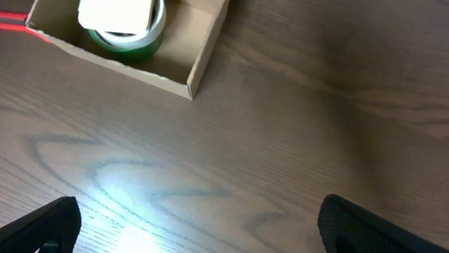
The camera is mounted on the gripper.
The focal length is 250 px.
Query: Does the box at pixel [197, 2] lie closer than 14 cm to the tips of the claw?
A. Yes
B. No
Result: B
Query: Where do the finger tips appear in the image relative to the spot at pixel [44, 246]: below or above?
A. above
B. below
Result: A
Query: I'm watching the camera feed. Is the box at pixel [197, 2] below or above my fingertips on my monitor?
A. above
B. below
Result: A
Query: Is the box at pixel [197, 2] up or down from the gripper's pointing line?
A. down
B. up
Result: B
